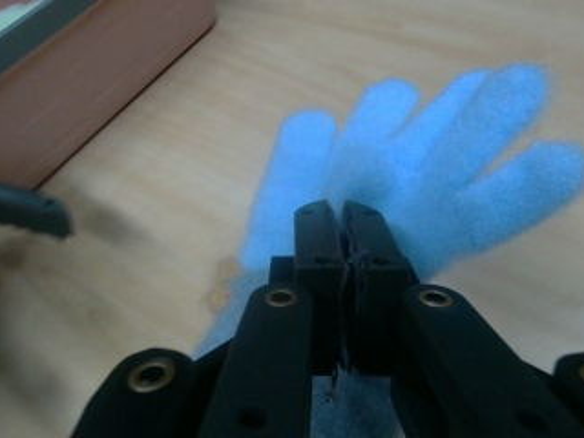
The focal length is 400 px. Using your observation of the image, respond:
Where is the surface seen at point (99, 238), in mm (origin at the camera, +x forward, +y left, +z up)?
(242, 117, -12)

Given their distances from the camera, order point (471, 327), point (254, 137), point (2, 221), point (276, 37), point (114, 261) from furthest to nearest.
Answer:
1. point (276, 37)
2. point (254, 137)
3. point (114, 261)
4. point (2, 221)
5. point (471, 327)

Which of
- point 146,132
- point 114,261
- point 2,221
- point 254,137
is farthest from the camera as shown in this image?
point 146,132

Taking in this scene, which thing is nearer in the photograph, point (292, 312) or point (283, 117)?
point (292, 312)

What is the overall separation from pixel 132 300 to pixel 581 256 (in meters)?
0.227

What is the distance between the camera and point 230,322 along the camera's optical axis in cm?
20.0

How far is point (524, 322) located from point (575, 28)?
0.701 ft

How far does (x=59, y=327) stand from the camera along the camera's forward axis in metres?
0.216

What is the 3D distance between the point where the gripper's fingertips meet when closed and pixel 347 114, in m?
0.166

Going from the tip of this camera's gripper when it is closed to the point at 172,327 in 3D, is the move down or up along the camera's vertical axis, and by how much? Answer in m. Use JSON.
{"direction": "down", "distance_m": 0.049}

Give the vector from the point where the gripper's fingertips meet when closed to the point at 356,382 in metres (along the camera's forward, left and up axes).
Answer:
(-0.027, -0.004, -0.029)

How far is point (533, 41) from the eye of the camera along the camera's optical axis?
0.263 meters

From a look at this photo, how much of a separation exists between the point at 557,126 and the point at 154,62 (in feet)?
0.910

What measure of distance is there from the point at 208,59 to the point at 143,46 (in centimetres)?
5.0

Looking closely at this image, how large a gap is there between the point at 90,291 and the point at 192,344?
73 mm

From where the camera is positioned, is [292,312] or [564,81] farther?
[564,81]

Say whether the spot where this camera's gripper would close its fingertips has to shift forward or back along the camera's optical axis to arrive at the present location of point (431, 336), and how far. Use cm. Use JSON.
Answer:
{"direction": "back", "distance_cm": 5.1}

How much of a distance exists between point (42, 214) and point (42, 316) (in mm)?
72

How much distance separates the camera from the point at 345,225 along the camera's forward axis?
4.43 inches

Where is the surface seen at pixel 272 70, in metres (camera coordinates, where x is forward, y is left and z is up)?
(0.294, 0.014, 0.110)

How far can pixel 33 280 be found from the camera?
0.772 ft

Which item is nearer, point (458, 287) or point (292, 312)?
point (292, 312)

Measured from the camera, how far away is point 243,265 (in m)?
0.212

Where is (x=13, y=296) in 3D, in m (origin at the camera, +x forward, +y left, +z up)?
(0.232, 0.163, -0.045)

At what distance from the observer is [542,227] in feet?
0.641

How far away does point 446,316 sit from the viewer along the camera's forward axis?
66mm

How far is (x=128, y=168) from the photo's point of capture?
0.880 ft
